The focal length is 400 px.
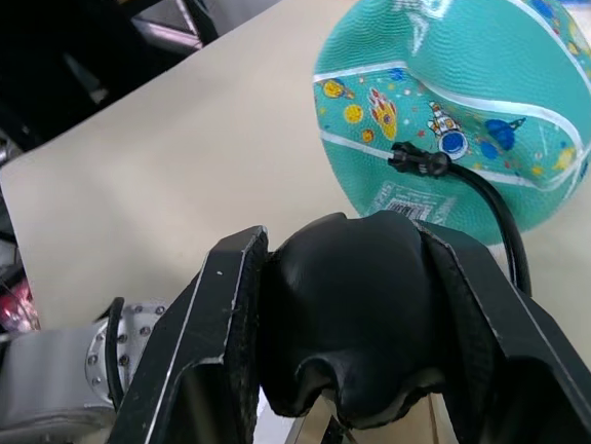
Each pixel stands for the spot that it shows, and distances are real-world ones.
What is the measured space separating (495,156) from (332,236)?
17.4cm

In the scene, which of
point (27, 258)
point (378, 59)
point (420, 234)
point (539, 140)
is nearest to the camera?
point (420, 234)

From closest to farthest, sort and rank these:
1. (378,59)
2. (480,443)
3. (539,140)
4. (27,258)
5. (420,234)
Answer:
(480,443) < (420,234) < (539,140) < (378,59) < (27,258)

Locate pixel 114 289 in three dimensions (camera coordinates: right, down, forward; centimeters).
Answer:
(-16.3, 6.1, 36.3)

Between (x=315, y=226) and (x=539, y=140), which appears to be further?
(x=539, y=140)

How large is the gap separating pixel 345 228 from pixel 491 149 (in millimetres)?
171

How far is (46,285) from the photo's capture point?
39.3cm

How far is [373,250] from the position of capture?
0.253 feet

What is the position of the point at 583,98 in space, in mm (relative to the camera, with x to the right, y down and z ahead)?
(148, -64, 202)

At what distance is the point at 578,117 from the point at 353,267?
19.5cm

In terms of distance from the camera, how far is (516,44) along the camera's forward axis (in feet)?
0.639

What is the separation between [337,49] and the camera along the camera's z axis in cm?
27.1

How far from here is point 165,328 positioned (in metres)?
0.063

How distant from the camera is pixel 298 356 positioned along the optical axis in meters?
0.069

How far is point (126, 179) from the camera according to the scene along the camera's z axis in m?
0.481

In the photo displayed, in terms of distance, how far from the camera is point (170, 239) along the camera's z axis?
1.263 feet

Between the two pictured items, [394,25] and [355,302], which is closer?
[355,302]

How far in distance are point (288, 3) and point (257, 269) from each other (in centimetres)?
77.4

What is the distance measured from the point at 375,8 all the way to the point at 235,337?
243 millimetres

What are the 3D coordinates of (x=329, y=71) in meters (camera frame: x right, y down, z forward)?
(0.024, -0.105, 0.278)

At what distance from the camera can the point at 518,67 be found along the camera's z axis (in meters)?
0.197

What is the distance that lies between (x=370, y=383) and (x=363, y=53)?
0.796ft

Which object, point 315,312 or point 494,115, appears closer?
point 315,312
